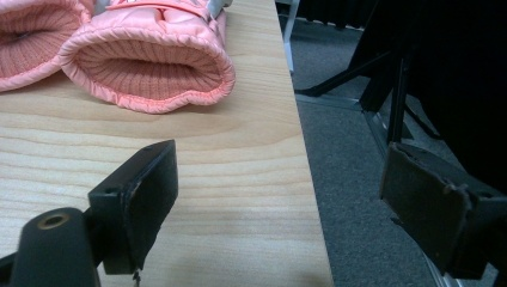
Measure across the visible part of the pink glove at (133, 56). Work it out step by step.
True span ≈ 9.0 cm
Edges: (61, 56), (227, 56)
Span in the image = 227 - 61 = 166 px
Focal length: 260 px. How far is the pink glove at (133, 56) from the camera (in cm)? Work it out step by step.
Distance = focal length · true span / span in the image = 260 · 9.0 / 166 = 14.1 cm
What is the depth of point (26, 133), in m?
0.14
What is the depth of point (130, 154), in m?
0.15
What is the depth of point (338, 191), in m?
0.94
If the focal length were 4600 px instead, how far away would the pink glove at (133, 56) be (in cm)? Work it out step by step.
Distance = focal length · true span / span in the image = 4600 · 9.0 / 166 = 249.4 cm
